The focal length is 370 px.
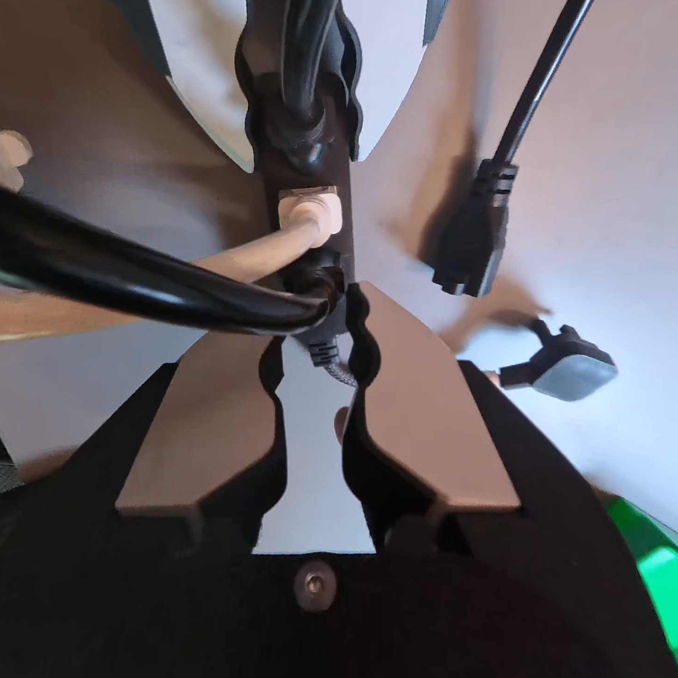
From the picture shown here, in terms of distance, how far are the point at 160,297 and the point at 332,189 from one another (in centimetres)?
11.4

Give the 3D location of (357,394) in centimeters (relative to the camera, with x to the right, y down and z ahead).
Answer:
(0.4, 1.3, 9.6)

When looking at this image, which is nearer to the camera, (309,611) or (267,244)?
(309,611)

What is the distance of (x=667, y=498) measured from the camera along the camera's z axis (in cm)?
32.7

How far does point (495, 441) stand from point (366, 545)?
0.287m

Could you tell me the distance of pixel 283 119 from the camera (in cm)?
10.3

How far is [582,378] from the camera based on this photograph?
0.203 metres

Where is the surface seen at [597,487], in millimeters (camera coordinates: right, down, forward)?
(203, 116, 313)

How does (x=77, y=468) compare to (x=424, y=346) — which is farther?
(x=424, y=346)

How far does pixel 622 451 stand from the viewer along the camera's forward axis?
0.971 ft

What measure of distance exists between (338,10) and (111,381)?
21.9cm

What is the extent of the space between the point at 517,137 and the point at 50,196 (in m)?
0.217

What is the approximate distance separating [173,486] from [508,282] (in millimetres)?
207

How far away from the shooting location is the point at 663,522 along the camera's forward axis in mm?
343

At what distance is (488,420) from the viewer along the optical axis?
0.260ft

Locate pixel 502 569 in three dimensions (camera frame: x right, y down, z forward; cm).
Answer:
(2.3, 3.2, 5.6)

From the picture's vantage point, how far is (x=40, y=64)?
0.481 ft

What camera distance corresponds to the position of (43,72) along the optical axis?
0.486ft

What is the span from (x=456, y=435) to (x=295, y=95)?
86 millimetres

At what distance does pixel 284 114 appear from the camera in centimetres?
10.2
